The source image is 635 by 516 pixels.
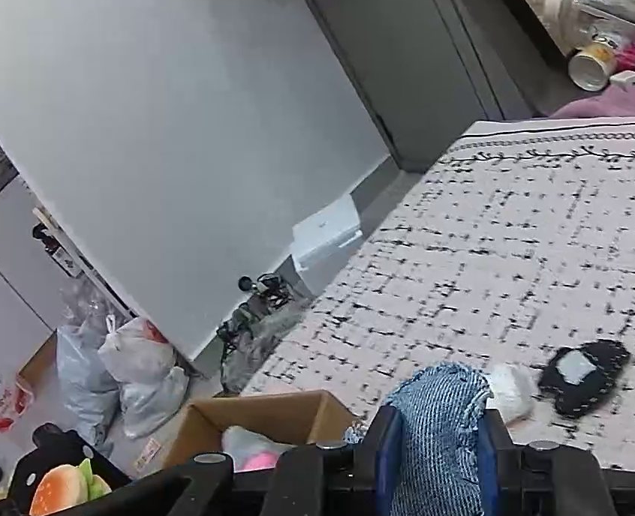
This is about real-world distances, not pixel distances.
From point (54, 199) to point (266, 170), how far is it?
601 millimetres

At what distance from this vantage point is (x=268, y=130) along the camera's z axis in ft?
5.138

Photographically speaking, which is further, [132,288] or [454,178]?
[132,288]

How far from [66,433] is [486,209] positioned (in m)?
1.183

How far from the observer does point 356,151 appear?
172.9cm

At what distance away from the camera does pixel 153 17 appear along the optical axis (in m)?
1.344

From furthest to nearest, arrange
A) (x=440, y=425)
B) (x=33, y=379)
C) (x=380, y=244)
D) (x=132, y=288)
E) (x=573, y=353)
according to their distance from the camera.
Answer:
(x=33, y=379)
(x=132, y=288)
(x=380, y=244)
(x=573, y=353)
(x=440, y=425)

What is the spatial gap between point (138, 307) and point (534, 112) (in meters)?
1.126

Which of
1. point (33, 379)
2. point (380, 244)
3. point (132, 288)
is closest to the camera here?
point (380, 244)

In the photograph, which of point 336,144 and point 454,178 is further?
point 336,144

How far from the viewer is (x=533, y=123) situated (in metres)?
0.640

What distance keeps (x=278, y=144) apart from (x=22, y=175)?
0.734 meters

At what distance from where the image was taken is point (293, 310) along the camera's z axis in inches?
51.74

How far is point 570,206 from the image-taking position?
0.483 m

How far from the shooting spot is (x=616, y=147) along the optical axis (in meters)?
0.498

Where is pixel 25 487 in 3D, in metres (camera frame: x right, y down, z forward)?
(-0.751, 0.535, 1.168)

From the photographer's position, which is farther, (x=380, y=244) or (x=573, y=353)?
(x=380, y=244)

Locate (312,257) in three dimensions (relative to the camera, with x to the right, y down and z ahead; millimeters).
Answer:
(-13, -1, 1418)

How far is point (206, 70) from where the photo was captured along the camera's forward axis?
1443 millimetres

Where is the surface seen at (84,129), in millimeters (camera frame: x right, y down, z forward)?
(-605, -323, 1318)

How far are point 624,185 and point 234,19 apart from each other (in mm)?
1274

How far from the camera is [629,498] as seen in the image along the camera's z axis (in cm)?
7.4
